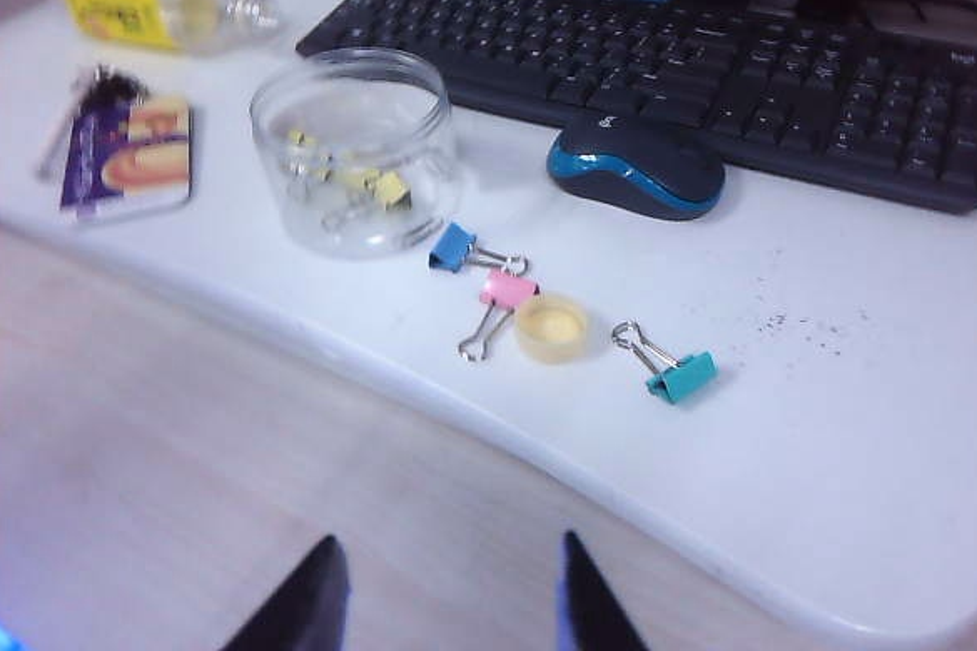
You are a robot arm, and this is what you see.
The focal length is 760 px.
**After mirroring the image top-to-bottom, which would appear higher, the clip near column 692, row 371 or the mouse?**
the clip

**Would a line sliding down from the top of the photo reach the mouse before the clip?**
yes

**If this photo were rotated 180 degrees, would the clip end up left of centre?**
yes

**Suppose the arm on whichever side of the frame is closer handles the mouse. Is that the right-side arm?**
yes

